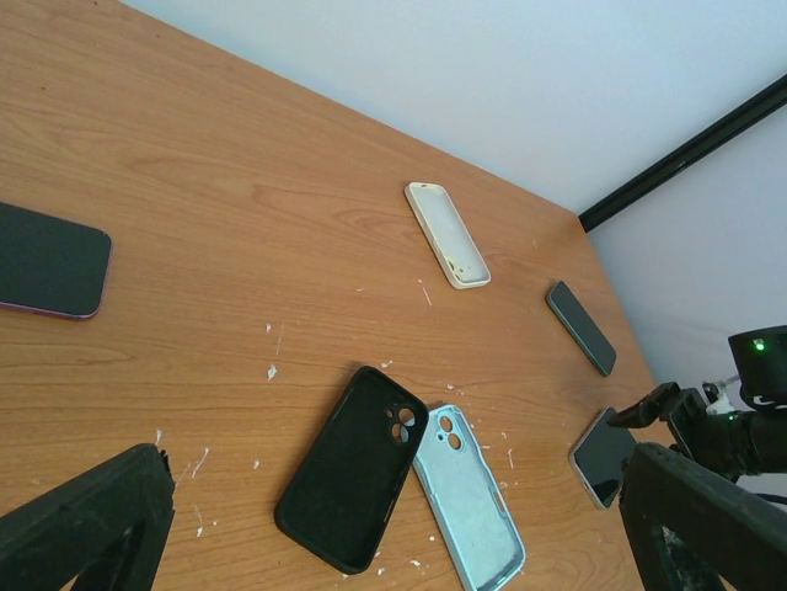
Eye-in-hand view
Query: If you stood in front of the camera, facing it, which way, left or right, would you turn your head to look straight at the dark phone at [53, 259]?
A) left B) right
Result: B
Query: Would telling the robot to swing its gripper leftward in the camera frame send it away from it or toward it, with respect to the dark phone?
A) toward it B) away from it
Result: A
